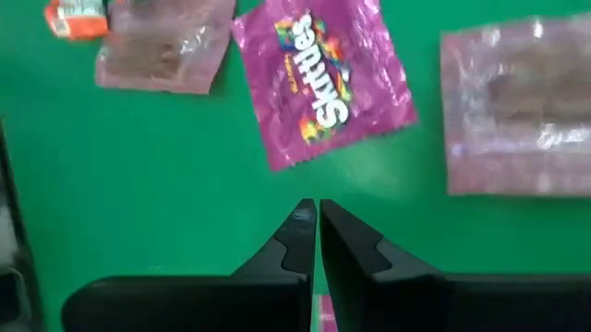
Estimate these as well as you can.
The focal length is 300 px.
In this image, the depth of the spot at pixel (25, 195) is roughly 24.9 centimeters.
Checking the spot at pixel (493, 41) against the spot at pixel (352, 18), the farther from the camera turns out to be the spot at pixel (352, 18).
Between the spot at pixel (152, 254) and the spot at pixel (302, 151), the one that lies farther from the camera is the spot at pixel (152, 254).
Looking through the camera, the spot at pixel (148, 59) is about 18.8 centimeters away.
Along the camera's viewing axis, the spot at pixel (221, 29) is 16.5 centimeters out.
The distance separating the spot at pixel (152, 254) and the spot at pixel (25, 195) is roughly 15.7 centimeters.
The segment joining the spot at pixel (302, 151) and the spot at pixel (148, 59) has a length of 12.2 centimeters.
